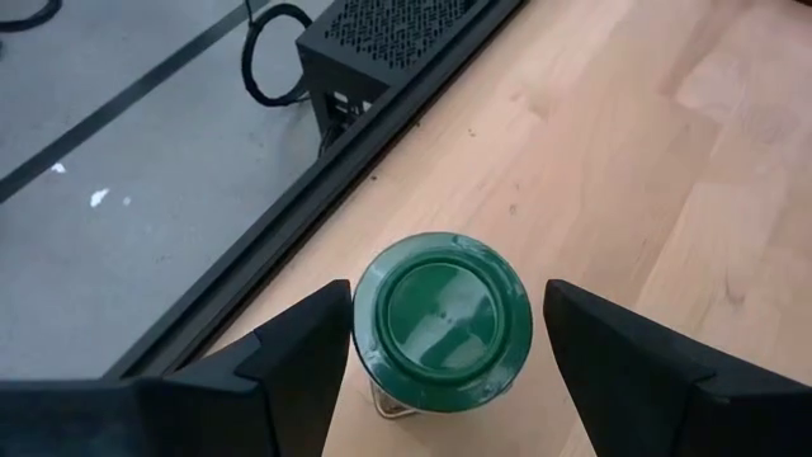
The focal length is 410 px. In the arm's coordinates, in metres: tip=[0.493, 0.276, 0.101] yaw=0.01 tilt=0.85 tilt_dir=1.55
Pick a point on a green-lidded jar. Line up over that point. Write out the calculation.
Green-lidded jar: pixel (439, 316)
Spot straight below the gripper: (447, 304)
Gap right in the picture ≈ -0.003 m
Gap up in the picture ≈ -0.007 m
Picture right, in the arm's axes = (cos(yaw), sin(yaw)) = (cos(0.01), sin(0.01)) = (1.000, 0.010)
Picture up, in the arm's axes = (-sin(yaw), cos(yaw)) = (-0.010, 1.000)
Move = gap right × picture right + gap up × picture up = -0.003 × (1.000, 0.010) + (-0.007) × (-0.010, 1.000) = (-0.003, -0.007) m
New position = tip + move = (0.493, 0.276) + (-0.003, -0.007) = (0.490, 0.269) m
Distance to move = √((-0.003)² + (-0.007)²) = 0.008 m
Lined up before moving (within 0.02 m)? 0.008 < 0.02, so yes
